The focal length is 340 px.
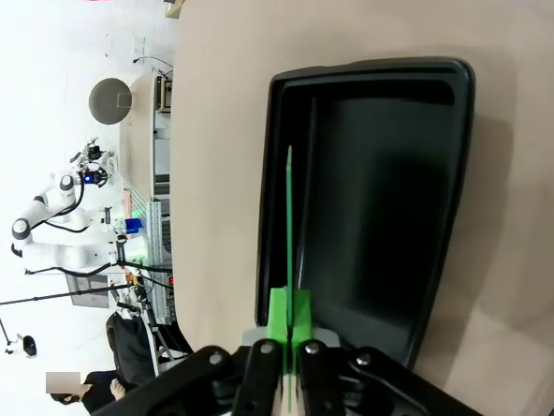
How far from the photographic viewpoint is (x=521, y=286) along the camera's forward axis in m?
0.12

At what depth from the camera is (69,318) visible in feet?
7.79

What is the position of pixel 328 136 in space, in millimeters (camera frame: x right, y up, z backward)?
(33, 47, -215)

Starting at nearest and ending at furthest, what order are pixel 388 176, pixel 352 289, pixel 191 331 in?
pixel 388 176 → pixel 352 289 → pixel 191 331

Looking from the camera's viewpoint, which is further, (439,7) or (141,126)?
(141,126)

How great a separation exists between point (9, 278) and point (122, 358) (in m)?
1.68

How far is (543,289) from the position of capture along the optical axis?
0.11m

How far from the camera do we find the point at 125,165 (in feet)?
6.27

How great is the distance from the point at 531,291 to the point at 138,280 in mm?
1728

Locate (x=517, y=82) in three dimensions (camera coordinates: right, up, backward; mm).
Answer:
(102, 54, -110)

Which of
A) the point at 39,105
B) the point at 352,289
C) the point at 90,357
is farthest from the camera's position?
the point at 90,357

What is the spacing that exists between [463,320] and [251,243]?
21.4 cm

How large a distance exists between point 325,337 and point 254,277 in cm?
20.4

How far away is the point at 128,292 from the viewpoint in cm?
199.7

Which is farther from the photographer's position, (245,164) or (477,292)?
(245,164)

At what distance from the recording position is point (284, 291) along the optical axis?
144 mm

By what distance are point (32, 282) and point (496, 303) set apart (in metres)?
3.20

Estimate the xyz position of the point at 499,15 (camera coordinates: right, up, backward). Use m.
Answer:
(0.100, 0.088, -0.109)

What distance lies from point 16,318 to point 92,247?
1.70 meters

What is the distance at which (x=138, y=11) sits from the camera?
8.139 feet

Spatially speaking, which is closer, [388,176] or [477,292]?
[477,292]

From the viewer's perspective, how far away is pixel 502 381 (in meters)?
0.12

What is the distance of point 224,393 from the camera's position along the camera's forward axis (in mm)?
97
